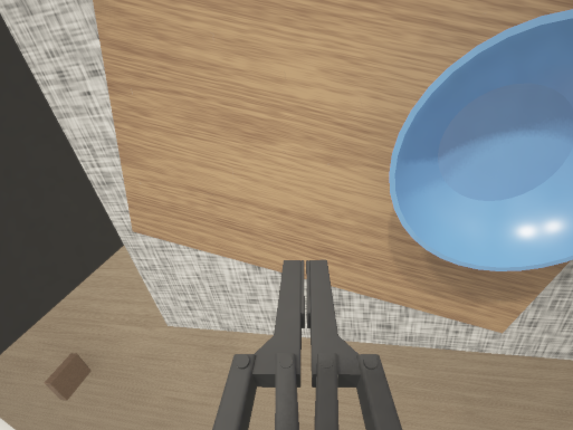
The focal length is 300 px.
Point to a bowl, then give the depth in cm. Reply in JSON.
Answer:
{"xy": [533, 143], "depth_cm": 16.2}

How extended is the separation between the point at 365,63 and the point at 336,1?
0.109ft

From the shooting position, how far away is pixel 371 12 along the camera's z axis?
0.502 feet

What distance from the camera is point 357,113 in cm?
17.9

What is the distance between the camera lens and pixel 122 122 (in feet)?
0.72

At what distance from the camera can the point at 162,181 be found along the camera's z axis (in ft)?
0.79

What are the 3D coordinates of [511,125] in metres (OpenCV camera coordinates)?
(0.124, -0.049, 0.160)

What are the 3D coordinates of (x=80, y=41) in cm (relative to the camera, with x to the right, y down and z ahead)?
(-13.2, -11.1, 19.8)

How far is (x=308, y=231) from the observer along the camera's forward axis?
0.23 m

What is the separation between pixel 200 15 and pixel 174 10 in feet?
0.05

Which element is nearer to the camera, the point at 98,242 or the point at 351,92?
the point at 351,92

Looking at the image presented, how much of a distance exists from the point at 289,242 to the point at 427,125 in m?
0.13

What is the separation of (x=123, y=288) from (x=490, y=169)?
195.6 cm

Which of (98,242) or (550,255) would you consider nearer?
(550,255)

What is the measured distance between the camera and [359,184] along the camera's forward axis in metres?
0.20

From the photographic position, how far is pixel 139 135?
0.22 metres

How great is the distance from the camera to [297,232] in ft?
0.77
